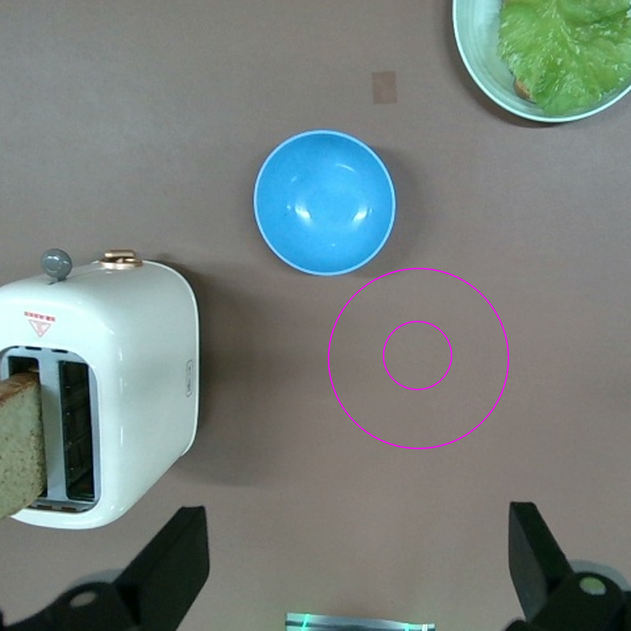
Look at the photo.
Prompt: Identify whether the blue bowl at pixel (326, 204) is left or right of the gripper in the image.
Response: left

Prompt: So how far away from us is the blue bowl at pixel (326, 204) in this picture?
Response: 20.6 inches

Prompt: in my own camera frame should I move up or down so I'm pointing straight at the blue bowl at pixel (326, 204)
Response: up

